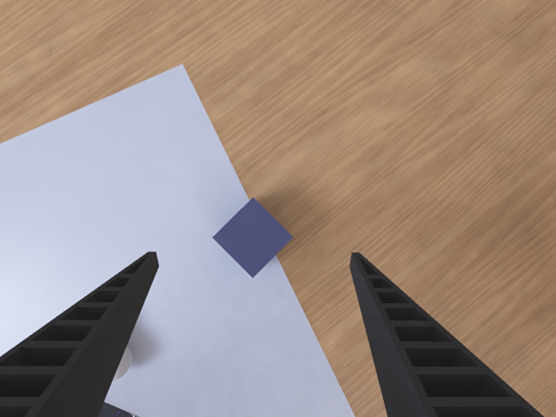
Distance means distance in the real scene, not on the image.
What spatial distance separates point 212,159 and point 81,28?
168mm

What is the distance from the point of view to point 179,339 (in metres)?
0.291

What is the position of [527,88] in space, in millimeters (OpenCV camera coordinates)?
(253, -122, 324)

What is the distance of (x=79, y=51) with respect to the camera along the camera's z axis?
0.957ft

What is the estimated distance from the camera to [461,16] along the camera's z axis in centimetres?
32.0

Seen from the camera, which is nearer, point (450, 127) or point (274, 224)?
point (274, 224)

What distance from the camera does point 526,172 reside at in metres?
0.321

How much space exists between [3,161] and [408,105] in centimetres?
37.8

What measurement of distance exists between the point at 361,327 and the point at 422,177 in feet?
0.514

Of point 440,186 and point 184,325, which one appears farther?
point 440,186

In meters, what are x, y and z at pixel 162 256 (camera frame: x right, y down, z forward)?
(-0.105, 0.044, 0.292)

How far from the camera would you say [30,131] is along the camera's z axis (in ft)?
0.939

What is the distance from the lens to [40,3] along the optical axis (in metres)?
0.290

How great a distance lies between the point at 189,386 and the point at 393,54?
368 mm

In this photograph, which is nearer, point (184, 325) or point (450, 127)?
point (184, 325)

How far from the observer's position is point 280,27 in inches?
12.05

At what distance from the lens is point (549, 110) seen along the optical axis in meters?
0.325
